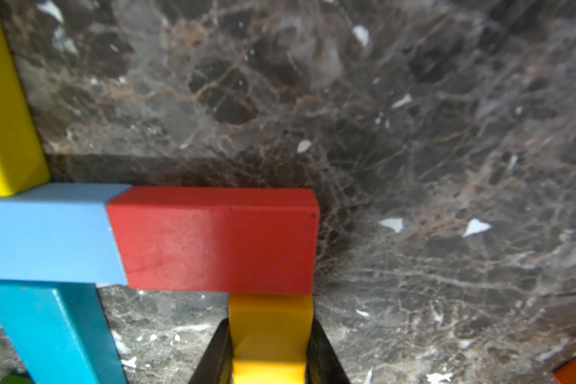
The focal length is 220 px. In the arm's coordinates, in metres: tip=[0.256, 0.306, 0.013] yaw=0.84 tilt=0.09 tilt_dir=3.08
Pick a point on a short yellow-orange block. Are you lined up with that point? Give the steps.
Short yellow-orange block: at (270, 325)
Going straight down, the gripper lands at: (268, 324)
Error right in the picture ≈ 0.001 m
Error up in the picture ≈ 0.016 m
Picture right, in the arm's axes = (cos(yaw), sin(yaw)) = (cos(0.84), sin(0.84)) = (0.667, 0.745)
Picture up, in the arm's axes = (-sin(yaw), cos(yaw)) = (-0.745, 0.667)
Move = error right × picture right + error up × picture up = 0.001 × (0.667, 0.745) + 0.016 × (-0.745, 0.667) = (-0.011, 0.011) m
Target = tip + move = (0.256, 0.306) + (-0.011, 0.011) = (0.245, 0.317) m
Length of the move = √((-0.011)² + 0.011²) = 0.016 m
Lined up (within 0.02 m)? 0.016 < 0.02, so yes
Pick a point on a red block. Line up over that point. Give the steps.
Red block: at (218, 240)
Going straight down, the gripper lands at: (268, 324)
Error right in the picture ≈ -0.014 m
Error up in the picture ≈ 0.049 m
Picture right, in the arm's axes = (cos(yaw), sin(yaw)) = (cos(0.84), sin(0.84)) = (0.667, 0.745)
Picture up, in the arm's axes = (-sin(yaw), cos(yaw)) = (-0.745, 0.667)
Move = error right × picture right + error up × picture up = -0.014 × (0.667, 0.745) + 0.049 × (-0.745, 0.667) = (-0.046, 0.022) m
Target = tip + move = (0.256, 0.306) + (-0.046, 0.022) = (0.210, 0.328) m
Length of the move = √((-0.046)² + 0.022²) = 0.051 m
Lined up already (within 0.02 m)? 0.051 ≥ 0.02, so no
